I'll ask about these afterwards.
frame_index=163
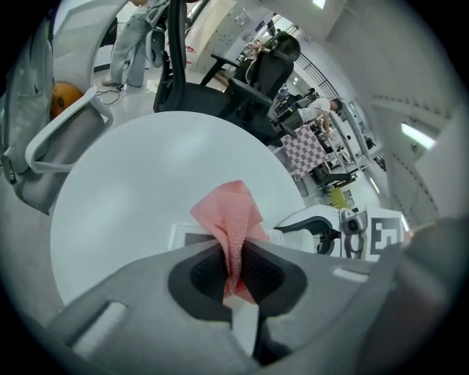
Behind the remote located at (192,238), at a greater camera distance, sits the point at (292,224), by 4.9 cm.
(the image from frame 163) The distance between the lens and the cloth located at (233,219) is 9.6 cm.
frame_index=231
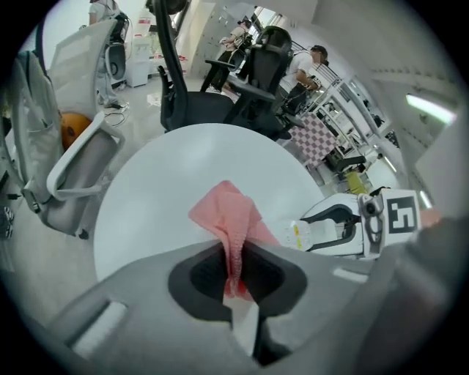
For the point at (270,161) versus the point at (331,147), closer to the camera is the point at (270,161).
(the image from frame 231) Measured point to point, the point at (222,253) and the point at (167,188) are 10.1 cm apart.
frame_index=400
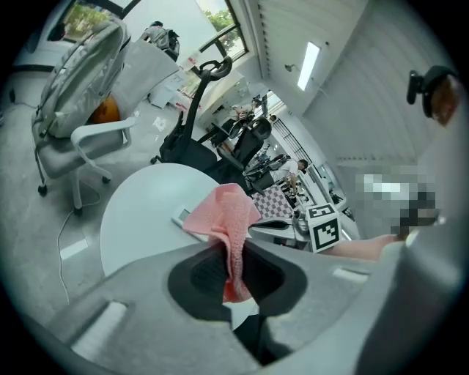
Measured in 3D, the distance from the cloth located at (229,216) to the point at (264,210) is 203.0 cm.
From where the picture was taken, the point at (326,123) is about 217.2 cm away.
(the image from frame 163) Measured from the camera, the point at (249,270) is 8.5 cm away.
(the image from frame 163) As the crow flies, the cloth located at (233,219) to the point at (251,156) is 18.2 cm.
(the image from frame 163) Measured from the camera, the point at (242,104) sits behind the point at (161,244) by 36.1 cm.
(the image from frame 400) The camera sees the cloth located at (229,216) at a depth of 9.6 cm.
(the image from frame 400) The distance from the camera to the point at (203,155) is 102.5 cm.
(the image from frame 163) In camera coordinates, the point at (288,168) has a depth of 202.1 cm.
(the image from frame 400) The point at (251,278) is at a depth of 8.1 cm.
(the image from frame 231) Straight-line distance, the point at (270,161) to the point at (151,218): 25.1 cm.
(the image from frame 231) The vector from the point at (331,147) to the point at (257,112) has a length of 133.8 cm.
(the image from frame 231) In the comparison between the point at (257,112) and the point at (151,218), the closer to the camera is the point at (151,218).
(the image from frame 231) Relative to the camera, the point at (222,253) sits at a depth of 8.4 cm.
